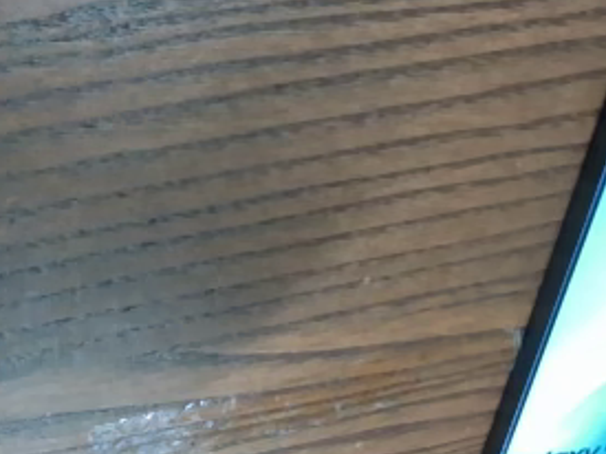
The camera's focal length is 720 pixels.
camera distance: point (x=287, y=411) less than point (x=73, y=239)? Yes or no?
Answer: No
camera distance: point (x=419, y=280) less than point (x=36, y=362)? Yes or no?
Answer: No
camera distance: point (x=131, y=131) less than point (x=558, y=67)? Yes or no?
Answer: Yes
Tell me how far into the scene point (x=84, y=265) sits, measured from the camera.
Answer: 151mm
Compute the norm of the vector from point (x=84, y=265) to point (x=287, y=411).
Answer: 72mm
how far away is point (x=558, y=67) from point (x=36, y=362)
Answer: 143mm
